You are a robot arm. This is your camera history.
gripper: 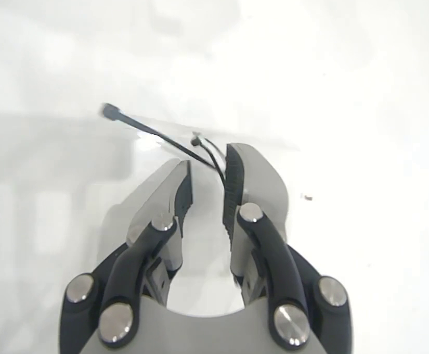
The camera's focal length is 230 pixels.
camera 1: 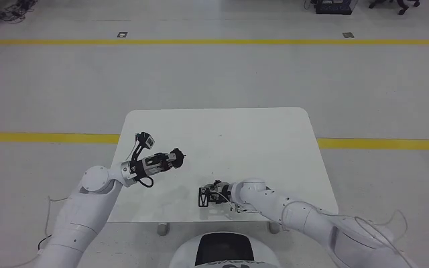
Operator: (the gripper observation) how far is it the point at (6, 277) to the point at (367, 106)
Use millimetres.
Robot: 280
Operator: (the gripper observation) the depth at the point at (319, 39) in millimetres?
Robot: 184
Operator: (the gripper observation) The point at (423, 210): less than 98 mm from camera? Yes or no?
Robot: No
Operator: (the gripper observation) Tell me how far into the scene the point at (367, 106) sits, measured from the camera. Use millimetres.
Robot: 208
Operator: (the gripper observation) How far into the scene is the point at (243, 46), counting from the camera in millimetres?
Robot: 158
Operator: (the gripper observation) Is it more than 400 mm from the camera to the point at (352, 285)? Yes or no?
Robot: No
